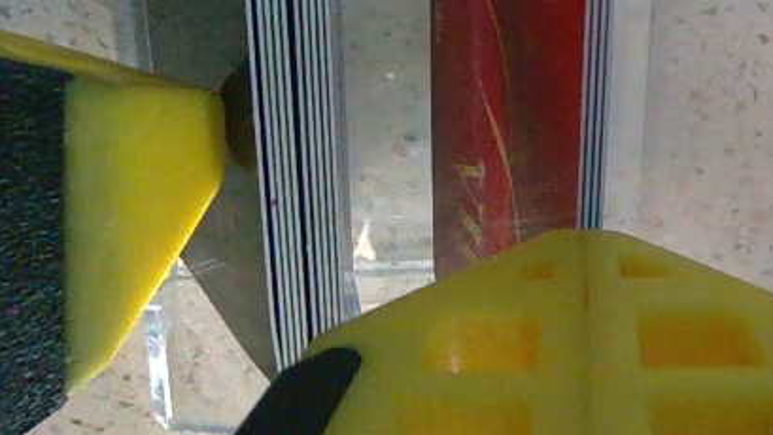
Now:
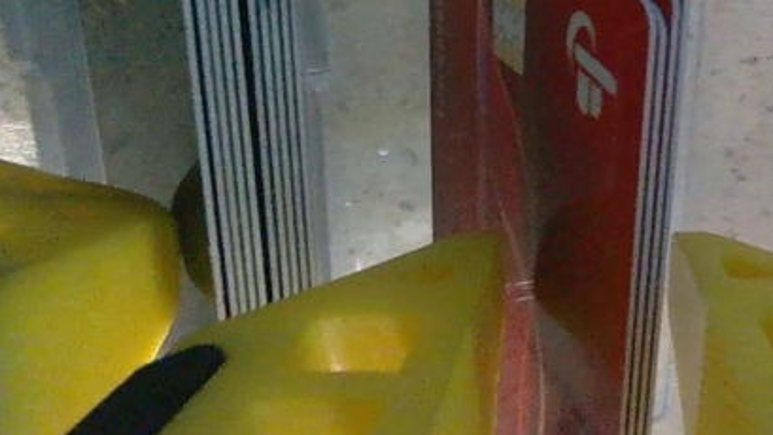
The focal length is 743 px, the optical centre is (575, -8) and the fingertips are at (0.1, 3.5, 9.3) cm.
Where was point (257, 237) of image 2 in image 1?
[291, 110]
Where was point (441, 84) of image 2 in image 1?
[438, 12]
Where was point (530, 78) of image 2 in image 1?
out of view
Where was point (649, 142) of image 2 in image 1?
[591, 10]
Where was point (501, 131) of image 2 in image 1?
[486, 37]
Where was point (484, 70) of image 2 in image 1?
out of view
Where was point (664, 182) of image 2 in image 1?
[607, 53]
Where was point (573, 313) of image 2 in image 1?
[542, 179]
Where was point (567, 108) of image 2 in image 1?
out of view
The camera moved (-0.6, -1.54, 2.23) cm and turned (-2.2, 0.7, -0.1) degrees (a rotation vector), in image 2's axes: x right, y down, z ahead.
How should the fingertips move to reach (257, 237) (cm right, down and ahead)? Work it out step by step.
Same point in image 1: (291, 110)
Lens distortion: small
Without the rotation = (291, 110) rotated by (2.2, -0.7, 0.1) degrees = (282, 81)
Parallax in y = 81 - 237 = -156 px
Pixels from centre = 81 - (-8) = 89 px
Depth = (focal length × move down - pixels from centre × move ahead) / parallax = (743 × (-1.54) - 89 × 2.23) / (-156) = (-1144.22 - 198.47) / (-156) = -1342.69 / (-156) = 8.6 cm
Right of the camera = (x - centre x) × depth / focal length = (257 - 575) × 8.6 / 743 = -3.7 cm
Down from the camera = (y - centre y) × depth / focal length = (237 - (-8)) × 8.6 / 743 = 2.8 cm
Offset = (right, down, depth) - fingertips = (-3.7, 2.8, 8.6) - (0.1, 3.5, 9.3) = (-3.8, -0.7, -0.7) cm
Is that point where the fingertips would close? maybe
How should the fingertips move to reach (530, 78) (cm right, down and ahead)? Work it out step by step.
Same point in image 1: out of view, so can't triangulate
Depth ≈ 9.3 cm
Right of the camera = (x - centre x) × depth / focal length = (530 - 575) × 9.3 / 743 = -0.6 cm
Down from the camera = (y - centre y) × depth / focal length = (78 - (-8)) × 9.3 / 743 = 1.1 cm
Offset = (right, down, depth) - fingertips = (-0.6, 1.1, 9.3) - (0.1, 3.5, 9.3) = (-0.7, -2.4, 0.0) cm
Is that point where the fingertips would close? no
